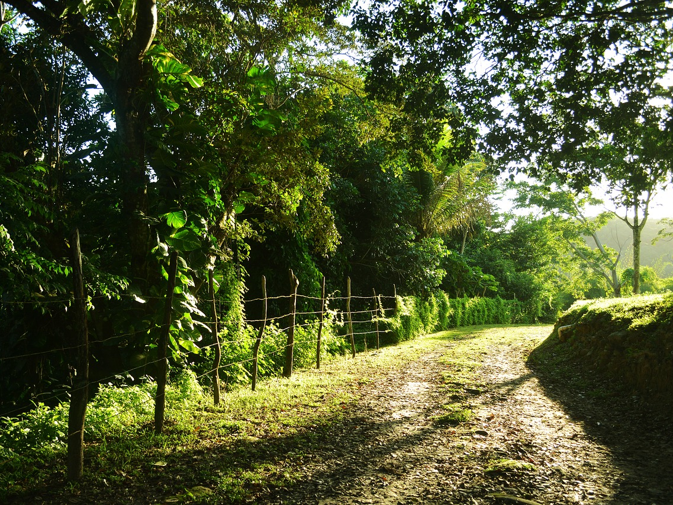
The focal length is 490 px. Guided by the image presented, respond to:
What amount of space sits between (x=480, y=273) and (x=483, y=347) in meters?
13.3

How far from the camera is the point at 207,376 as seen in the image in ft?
25.6

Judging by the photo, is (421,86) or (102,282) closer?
(102,282)

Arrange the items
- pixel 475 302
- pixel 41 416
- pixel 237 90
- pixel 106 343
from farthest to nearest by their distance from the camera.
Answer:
1. pixel 475 302
2. pixel 237 90
3. pixel 106 343
4. pixel 41 416

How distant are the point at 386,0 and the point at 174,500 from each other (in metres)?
7.11

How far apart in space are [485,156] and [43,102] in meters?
6.91

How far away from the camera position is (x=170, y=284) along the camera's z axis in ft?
18.4

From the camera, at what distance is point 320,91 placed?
9.50 m

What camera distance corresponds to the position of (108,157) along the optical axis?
6.33 m

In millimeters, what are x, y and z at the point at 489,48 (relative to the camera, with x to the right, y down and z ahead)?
(2313, -3079, 7324)

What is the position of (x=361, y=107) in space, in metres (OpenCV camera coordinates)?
(0.65, -3.69, 12.42)

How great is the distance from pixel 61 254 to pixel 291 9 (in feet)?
17.8

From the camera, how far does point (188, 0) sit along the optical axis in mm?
8331

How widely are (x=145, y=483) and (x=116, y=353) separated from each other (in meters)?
3.26

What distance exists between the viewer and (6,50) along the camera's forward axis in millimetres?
7788

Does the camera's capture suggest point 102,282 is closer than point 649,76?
Yes

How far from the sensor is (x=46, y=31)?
6891 millimetres

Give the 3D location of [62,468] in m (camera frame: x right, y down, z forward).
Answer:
(-2.42, 1.91, 4.37)

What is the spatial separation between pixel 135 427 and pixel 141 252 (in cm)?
245

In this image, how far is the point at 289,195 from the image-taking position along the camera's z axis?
915 cm

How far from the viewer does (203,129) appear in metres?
6.57

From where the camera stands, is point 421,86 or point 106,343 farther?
point 421,86

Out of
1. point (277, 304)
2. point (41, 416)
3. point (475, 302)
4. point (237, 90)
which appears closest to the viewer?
point (41, 416)
